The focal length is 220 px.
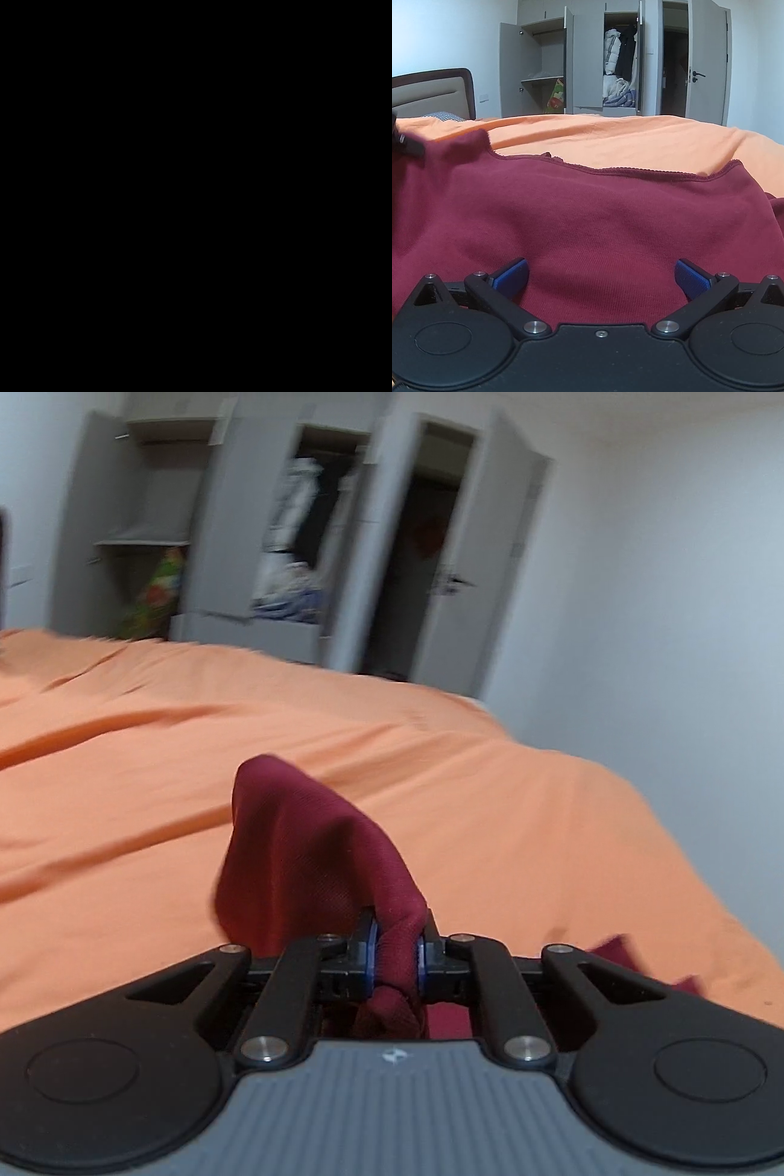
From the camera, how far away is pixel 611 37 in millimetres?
2473

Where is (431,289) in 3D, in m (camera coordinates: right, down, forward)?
(-0.066, 0.037, 0.071)

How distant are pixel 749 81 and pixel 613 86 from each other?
1.785 meters

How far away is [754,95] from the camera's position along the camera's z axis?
2060mm

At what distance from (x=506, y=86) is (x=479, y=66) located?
57.2 centimetres

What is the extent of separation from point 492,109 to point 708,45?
269.4 centimetres

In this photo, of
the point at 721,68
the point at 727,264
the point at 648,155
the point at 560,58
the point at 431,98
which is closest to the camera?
the point at 727,264

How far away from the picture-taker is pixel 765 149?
0.421 meters

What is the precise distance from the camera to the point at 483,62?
2.242m

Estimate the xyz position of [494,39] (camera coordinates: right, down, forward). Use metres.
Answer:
(-1.262, -2.064, 2.252)

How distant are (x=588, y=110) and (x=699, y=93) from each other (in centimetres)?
144.7

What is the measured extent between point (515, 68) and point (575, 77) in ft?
3.147

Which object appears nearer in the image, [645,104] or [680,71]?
[645,104]

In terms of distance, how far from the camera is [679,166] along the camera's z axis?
0.325m

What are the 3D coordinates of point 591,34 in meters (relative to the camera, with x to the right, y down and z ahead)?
(0.013, -2.081, 2.355)

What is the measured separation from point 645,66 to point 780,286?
9.562 feet

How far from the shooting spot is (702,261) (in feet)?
0.379

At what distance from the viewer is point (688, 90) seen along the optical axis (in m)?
1.869

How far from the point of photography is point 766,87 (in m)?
1.730

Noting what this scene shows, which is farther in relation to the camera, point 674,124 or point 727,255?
point 674,124

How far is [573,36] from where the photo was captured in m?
2.424

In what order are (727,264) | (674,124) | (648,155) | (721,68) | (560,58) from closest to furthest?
(727,264) < (648,155) < (674,124) < (721,68) < (560,58)

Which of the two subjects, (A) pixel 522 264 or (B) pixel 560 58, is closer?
(A) pixel 522 264
